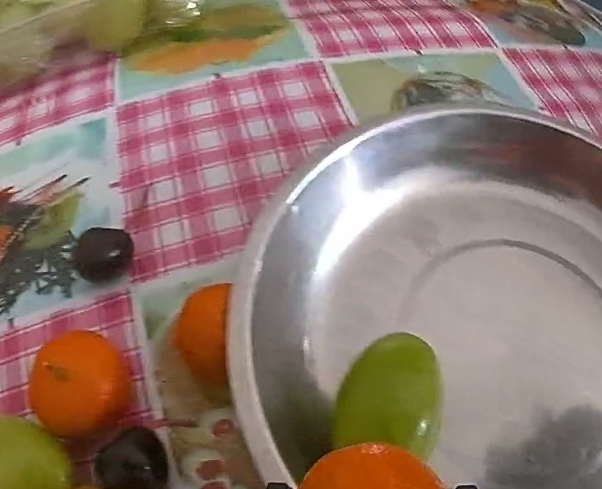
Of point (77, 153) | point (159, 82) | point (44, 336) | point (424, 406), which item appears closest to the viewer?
point (424, 406)

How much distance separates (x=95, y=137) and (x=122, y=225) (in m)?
0.071

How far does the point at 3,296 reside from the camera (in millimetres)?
216

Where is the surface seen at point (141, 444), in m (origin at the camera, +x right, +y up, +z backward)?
(-0.057, -0.066, -0.158)

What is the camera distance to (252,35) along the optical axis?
0.319 metres

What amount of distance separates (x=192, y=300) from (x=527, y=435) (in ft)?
0.461

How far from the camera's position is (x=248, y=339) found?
16.5 centimetres

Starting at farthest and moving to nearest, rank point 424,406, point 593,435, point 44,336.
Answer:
point 44,336, point 593,435, point 424,406

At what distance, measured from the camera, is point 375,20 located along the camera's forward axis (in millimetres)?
330

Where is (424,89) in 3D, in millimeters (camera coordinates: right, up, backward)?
(70, 96, -289)

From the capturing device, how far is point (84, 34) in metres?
0.293

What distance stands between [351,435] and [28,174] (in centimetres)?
22.8

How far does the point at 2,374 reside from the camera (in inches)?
7.65

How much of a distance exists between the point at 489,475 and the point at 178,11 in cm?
31.5

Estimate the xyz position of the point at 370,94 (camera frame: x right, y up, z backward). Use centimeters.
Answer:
(3.8, 8.9, -28.5)

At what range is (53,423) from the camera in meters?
0.157

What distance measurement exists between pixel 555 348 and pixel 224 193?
17.0 cm

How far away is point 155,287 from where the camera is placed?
0.215m

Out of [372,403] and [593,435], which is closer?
[372,403]

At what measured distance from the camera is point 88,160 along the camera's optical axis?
26.1cm

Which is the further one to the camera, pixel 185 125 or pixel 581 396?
pixel 185 125

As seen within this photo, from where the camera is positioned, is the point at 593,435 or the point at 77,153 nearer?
the point at 593,435

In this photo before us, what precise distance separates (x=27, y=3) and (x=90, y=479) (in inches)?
12.08
